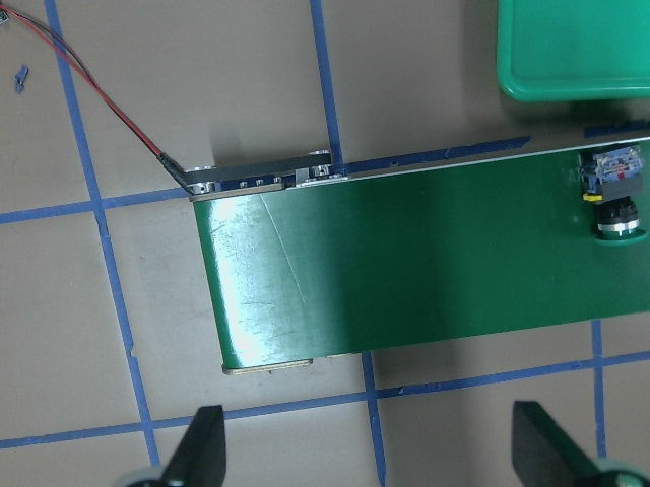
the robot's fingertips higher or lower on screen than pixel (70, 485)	higher
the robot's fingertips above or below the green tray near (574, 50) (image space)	below
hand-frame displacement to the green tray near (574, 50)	214mm to the right / 207mm up / 303mm forward
